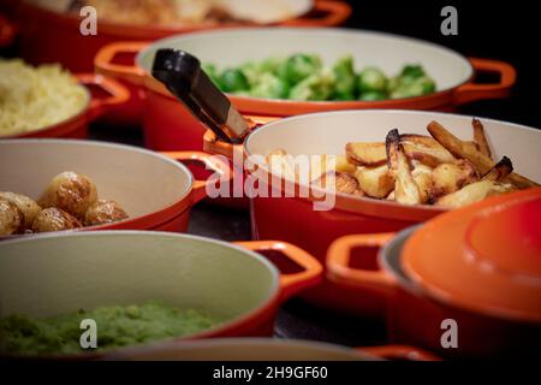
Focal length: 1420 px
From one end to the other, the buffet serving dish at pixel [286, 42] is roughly 38.2 cm.
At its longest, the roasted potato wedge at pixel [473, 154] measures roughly 9.1 cm.
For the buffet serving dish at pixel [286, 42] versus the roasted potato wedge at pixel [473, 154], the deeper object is the buffet serving dish.
